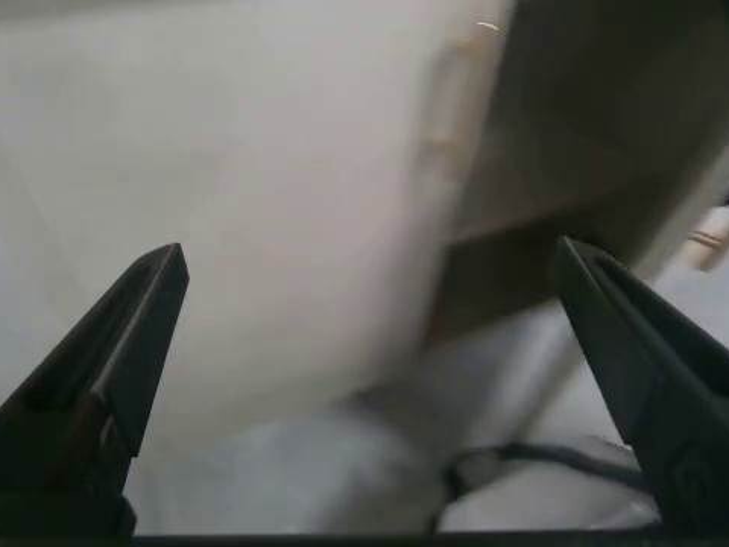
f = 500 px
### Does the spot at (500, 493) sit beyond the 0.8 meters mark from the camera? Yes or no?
No

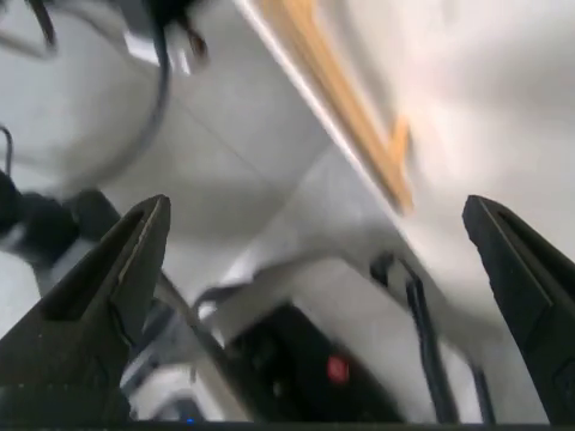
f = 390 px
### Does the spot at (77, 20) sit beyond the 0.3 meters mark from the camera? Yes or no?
Yes

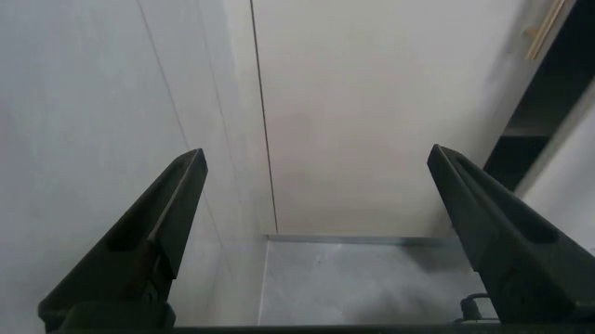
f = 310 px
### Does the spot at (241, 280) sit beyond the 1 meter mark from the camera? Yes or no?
No

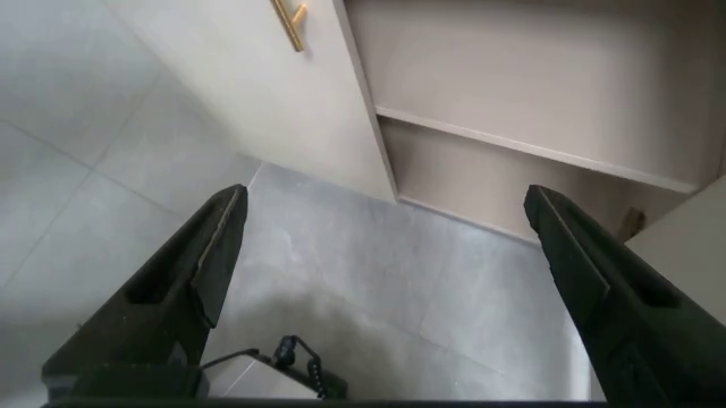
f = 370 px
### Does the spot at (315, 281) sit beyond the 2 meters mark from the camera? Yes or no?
No

